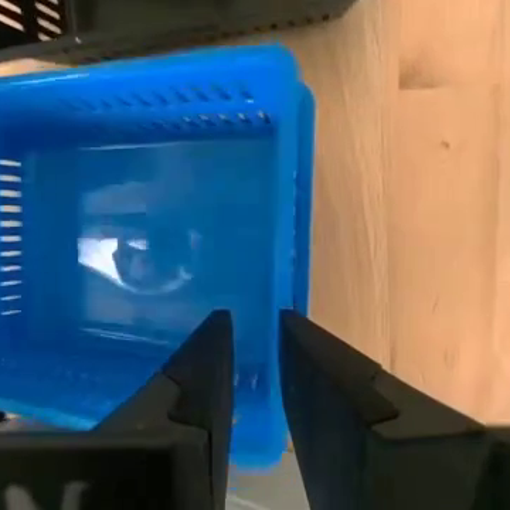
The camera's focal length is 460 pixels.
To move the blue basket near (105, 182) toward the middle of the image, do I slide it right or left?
right
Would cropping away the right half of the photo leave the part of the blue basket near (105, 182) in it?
yes
